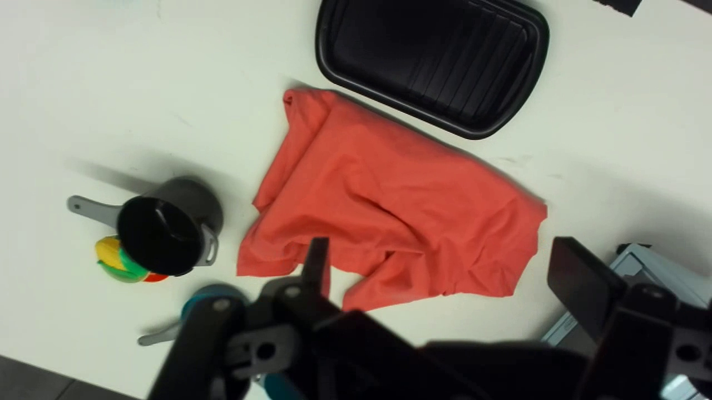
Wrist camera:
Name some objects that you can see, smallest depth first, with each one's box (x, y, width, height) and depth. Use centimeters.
- black baking tray: [316, 0, 233, 139], 48.2 cm
- red cloth: [237, 90, 310, 220], 56.1 cm
- black cooking pot: [67, 177, 156, 99], 60.0 cm

